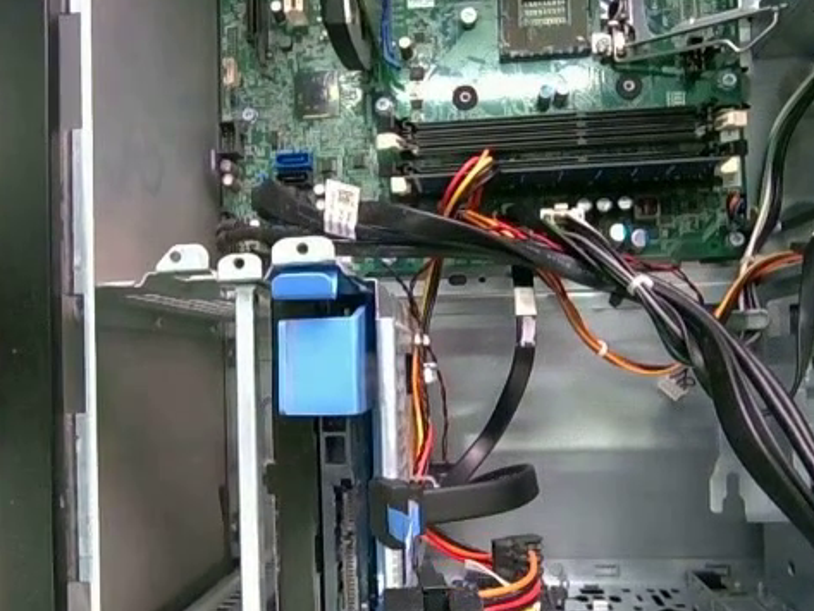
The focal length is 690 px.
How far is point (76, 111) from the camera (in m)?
0.182
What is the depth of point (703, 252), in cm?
30.6
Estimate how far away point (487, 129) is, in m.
0.313
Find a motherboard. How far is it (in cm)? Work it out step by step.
Pixel: (389, 54)
Edge pixels: (222, 95), (746, 95)
Apparent size = 746 − 222 = 524 px
Actual size ≈ 24.4 cm
Depth = focal length × actual size ÷ apparent size = 690 × 24.4 ÷ 524 = 32.1 cm
